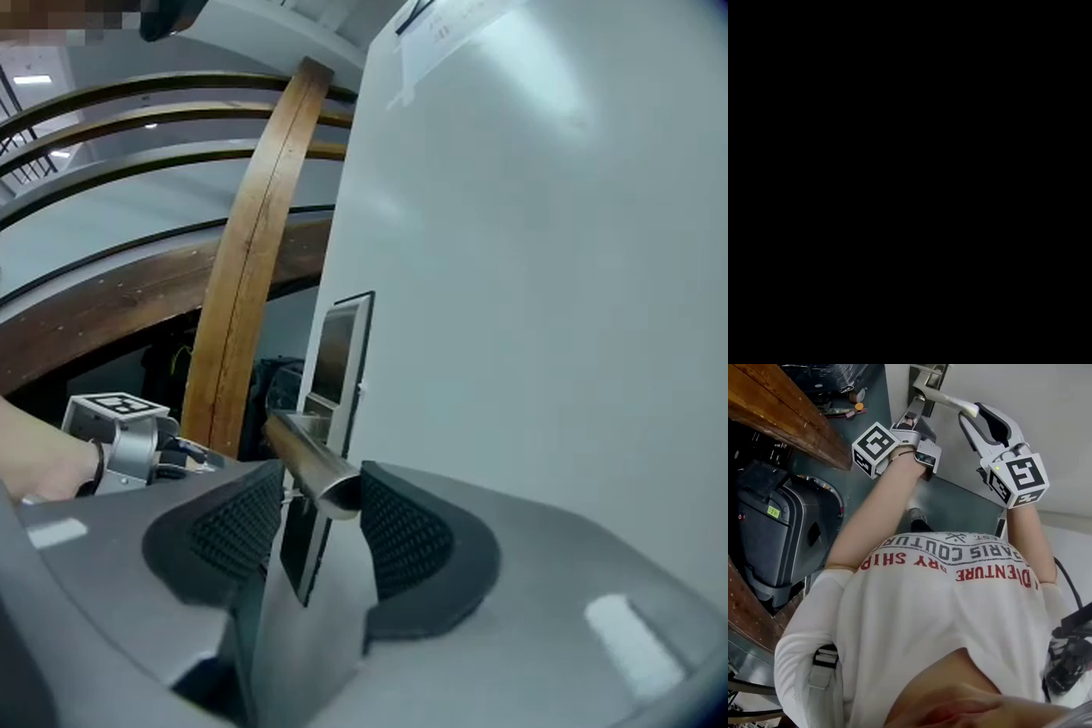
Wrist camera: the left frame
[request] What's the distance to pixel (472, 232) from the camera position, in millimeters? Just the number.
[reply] 134
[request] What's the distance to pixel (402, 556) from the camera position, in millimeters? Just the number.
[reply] 72
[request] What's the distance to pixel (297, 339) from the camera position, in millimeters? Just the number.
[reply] 1960
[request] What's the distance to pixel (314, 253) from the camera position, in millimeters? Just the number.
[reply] 804
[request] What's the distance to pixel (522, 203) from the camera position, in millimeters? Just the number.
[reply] 106
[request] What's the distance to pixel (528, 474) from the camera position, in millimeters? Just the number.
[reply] 94
